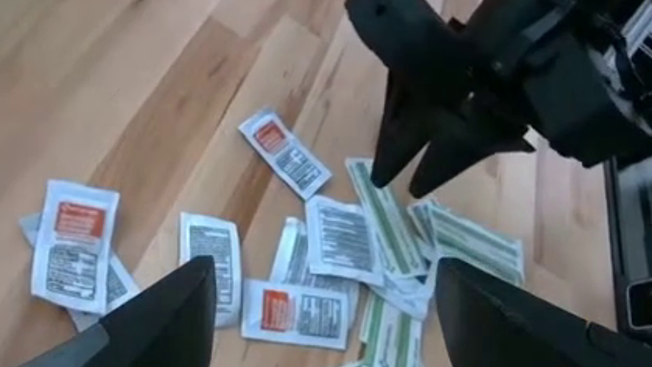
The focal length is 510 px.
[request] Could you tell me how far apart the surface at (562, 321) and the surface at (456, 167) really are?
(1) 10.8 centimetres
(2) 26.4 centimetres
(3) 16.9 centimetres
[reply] 2
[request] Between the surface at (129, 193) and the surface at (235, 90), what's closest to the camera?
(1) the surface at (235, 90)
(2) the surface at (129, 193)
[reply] 2
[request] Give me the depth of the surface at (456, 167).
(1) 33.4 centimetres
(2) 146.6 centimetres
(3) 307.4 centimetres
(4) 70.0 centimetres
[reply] 1
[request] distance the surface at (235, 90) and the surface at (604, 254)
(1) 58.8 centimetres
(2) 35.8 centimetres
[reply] 2
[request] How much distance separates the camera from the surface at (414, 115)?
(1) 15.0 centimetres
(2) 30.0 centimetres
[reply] 2
